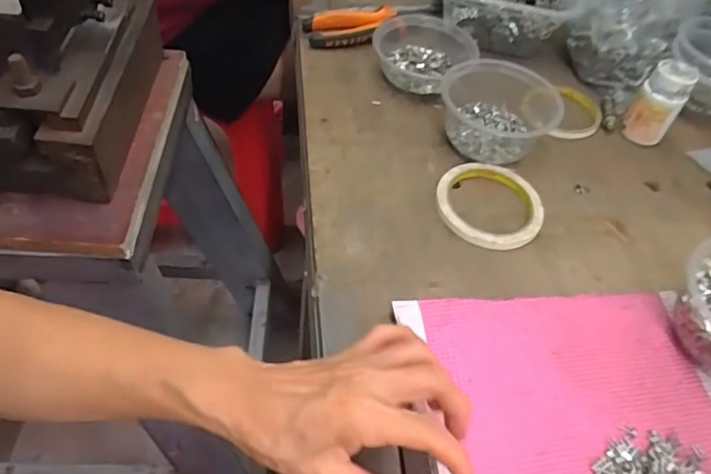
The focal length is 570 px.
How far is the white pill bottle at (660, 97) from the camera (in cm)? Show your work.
Edges: (684, 62), (632, 142)
Physical span: about 10.1 cm
Apparent span = sqrt((684 - 632)^2 + (142 - 62)^2) = 95 px
Distance = focal length * physical span / apparent span = 570 * 10.1 / 95 = 60.6 cm
